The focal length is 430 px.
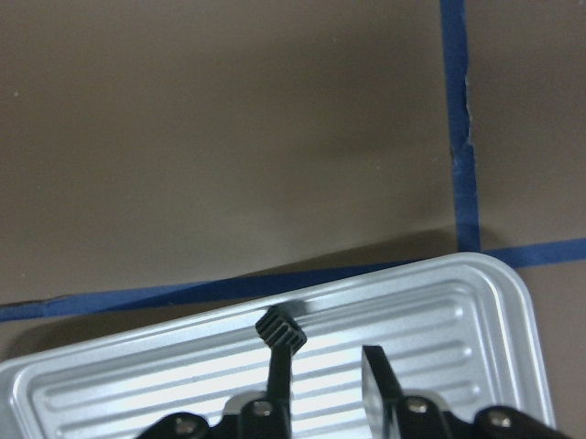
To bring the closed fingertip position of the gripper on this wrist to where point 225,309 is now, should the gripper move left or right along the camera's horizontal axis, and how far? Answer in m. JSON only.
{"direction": "left", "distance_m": 0.043}

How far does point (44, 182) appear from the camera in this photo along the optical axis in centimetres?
19.7

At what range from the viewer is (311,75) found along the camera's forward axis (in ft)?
0.597

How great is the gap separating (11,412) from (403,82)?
24.4cm

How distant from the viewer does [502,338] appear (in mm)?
191

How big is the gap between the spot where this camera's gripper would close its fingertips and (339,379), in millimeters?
46

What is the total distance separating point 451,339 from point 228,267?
108 millimetres

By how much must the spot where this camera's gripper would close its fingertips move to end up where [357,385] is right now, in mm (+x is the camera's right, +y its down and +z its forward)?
(18, 21, 41)

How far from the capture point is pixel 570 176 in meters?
0.182

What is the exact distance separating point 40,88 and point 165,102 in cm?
5.7

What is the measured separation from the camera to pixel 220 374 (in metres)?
0.204

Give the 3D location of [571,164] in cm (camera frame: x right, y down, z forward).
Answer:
(11.8, -2.4, 18.1)

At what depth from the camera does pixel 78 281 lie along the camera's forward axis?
20.3cm

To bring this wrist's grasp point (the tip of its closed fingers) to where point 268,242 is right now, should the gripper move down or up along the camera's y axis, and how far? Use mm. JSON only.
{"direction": "up", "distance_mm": 47}

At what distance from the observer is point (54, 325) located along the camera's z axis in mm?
208

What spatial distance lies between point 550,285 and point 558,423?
0.068 meters

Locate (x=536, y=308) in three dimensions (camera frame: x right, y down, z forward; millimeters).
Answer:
(109, 40, 191)

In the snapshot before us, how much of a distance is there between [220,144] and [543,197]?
143mm

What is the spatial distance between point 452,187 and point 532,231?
0.132 feet

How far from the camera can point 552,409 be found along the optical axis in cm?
19.5

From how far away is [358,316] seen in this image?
196 mm

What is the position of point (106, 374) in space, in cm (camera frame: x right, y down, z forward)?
(-9.2, 7.6, 20.7)
